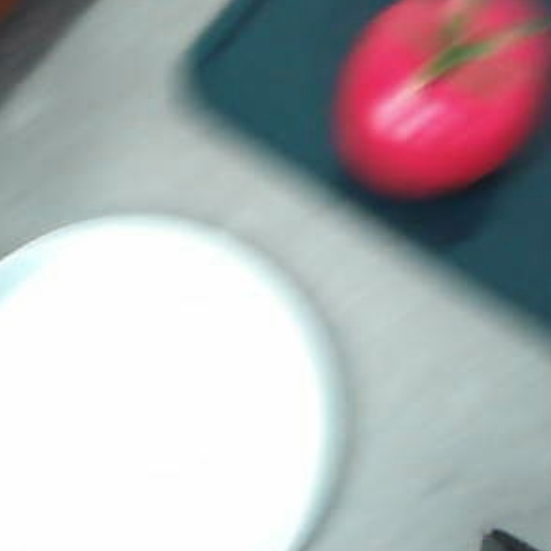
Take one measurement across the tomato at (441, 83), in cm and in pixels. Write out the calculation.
True size ≈ 7.8 cm
Opposite edges: (376, 18), (513, 155)
Apparent size = sqrt((513 - 376)^2 + (155 - 18)^2) = 194 px
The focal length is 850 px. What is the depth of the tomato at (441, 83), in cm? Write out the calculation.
Depth = focal length * true size / apparent size = 850 * 7.8 / 194 = 34.2 cm
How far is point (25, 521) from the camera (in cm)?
37.8
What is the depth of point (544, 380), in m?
0.360
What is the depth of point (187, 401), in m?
0.380
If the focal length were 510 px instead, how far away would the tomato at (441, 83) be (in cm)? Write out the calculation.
Depth = focal length * true size / apparent size = 510 * 7.8 / 194 = 20.5 cm
